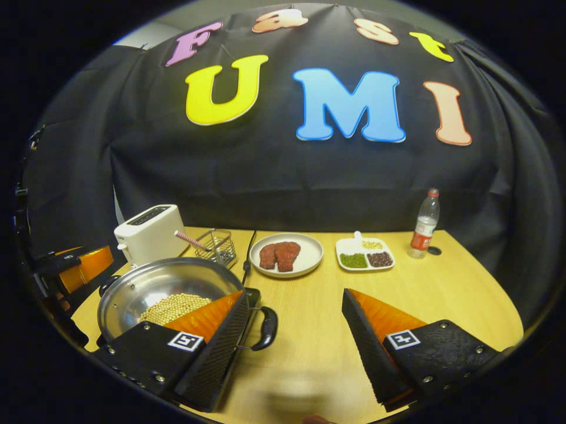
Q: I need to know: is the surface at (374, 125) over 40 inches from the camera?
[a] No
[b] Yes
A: [a]
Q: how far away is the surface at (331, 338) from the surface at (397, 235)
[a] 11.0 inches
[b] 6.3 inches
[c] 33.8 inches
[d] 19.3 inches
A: [d]
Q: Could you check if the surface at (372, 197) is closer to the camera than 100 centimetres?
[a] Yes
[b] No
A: [a]
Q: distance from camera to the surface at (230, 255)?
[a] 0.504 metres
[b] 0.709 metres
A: [a]
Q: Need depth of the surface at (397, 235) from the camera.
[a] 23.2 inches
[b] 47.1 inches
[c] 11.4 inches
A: [a]
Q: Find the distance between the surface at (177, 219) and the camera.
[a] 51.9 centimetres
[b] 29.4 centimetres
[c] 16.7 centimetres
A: [a]
